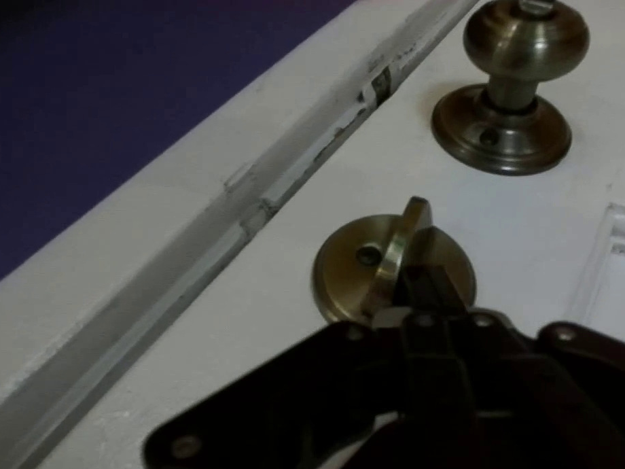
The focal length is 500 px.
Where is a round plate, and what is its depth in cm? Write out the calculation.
Position in the image: (504, 143)
Edges: (432, 116), (568, 146)
Apparent size = √((568 − 432)² + (146 − 116)²) = 139 px
True size ≈ 6.7 cm
Depth = focal length × true size / apparent size = 500 × 6.7 / 139 = 24.1 cm
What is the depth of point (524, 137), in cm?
23.7
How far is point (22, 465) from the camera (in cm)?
15.2
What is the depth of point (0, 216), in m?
0.214
